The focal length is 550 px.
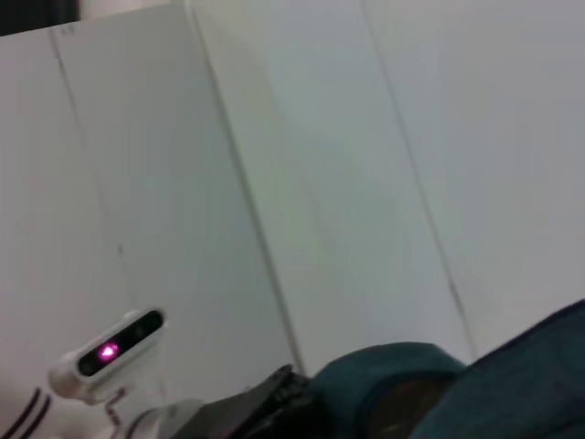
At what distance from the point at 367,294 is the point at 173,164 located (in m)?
0.624

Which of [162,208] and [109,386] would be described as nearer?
[109,386]

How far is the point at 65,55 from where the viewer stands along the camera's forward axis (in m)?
1.290

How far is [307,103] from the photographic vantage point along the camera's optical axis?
93.4 centimetres

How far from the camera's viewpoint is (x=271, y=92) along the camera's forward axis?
1.049m

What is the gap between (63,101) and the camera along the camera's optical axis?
1.274m

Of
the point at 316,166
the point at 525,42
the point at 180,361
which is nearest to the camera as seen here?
the point at 525,42

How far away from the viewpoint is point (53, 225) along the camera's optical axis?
122.9 cm

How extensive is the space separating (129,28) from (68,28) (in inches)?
5.37

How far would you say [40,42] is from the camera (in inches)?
50.39

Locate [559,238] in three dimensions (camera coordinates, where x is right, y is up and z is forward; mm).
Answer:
(257, -17, 549)

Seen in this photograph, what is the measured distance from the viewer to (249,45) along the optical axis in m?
1.080

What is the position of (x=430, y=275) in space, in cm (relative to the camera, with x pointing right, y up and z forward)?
(18.0, -7.5, 75.9)

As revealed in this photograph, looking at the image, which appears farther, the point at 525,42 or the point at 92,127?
the point at 92,127

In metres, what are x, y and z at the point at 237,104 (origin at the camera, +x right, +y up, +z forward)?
(-0.135, 0.256, 1.217)

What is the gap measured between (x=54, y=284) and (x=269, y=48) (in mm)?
687

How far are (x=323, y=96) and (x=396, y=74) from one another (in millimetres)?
198

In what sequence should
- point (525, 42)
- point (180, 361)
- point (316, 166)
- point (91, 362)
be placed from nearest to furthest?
point (91, 362)
point (525, 42)
point (316, 166)
point (180, 361)

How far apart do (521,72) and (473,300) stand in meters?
0.288

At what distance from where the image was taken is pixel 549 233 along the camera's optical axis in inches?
21.97

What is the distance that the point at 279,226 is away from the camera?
3.848 feet

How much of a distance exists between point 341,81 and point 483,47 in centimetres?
28.8

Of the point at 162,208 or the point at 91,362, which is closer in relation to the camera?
the point at 91,362
